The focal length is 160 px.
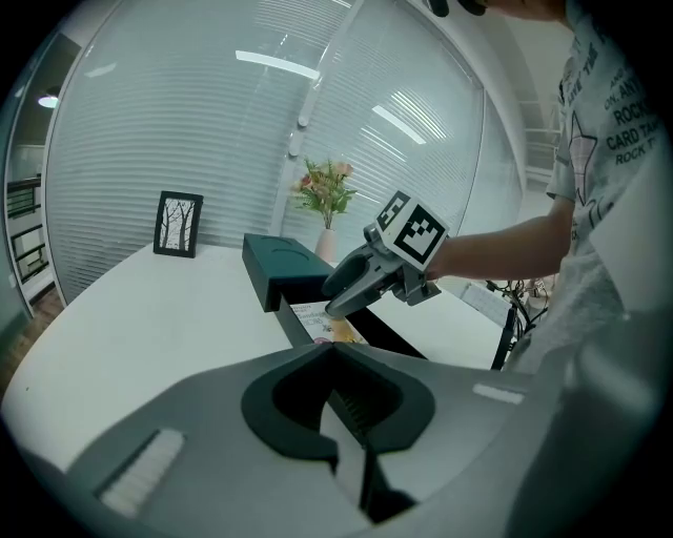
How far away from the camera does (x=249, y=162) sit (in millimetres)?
397

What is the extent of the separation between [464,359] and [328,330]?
12.41 inches

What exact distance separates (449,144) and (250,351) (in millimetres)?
1162

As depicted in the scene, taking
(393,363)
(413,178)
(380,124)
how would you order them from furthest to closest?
1. (413,178)
2. (380,124)
3. (393,363)

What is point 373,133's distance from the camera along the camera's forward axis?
48.5 cm

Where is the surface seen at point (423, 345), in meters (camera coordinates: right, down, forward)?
(0.186, 0.165, 0.280)

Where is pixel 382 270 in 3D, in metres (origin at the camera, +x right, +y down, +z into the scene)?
(0.062, 0.006, 0.193)

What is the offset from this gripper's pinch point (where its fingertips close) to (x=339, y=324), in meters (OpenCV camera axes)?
(0.002, 0.039, 0.128)

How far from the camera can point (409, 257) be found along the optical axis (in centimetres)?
17.1

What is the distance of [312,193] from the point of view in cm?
40.3

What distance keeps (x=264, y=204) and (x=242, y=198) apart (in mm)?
72

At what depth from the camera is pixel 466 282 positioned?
3.357 feet

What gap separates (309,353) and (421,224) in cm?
16.6

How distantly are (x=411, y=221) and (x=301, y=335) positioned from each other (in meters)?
0.182

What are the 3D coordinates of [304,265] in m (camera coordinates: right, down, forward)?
(-0.057, 0.000, 0.313)

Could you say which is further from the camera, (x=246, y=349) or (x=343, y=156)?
(x=343, y=156)

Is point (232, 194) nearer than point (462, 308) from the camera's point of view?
Yes

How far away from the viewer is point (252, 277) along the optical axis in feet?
0.995

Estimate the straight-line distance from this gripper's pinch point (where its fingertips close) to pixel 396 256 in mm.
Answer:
118

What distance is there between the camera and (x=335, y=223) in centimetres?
58.1

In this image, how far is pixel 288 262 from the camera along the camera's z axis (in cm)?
30.2

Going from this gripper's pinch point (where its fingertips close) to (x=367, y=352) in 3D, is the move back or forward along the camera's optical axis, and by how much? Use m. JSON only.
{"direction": "back", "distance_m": 0.023}

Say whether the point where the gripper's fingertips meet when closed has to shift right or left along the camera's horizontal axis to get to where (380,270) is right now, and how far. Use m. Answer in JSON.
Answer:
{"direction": "right", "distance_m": 0.052}

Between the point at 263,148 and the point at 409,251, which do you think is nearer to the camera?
the point at 409,251

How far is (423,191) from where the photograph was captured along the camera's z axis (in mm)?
679

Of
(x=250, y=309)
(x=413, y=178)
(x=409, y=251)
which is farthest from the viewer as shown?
(x=413, y=178)

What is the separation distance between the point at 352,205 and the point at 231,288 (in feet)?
1.605
